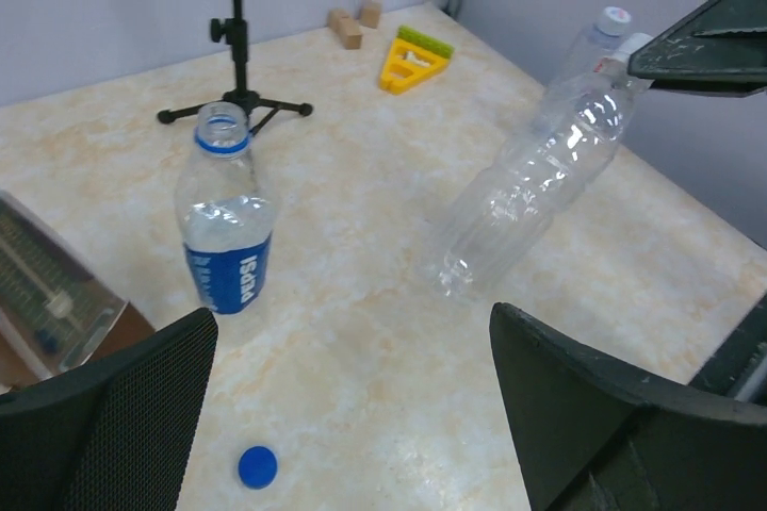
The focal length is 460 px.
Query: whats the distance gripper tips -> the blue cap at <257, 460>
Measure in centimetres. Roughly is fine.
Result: approx 26 centimetres
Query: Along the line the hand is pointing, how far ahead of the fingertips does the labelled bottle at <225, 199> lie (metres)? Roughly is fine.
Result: 0.13 metres forward.
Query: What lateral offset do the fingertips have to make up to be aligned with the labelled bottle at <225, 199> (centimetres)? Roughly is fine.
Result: About 8 centimetres left, I think.
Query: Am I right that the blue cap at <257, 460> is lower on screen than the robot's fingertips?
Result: Yes.
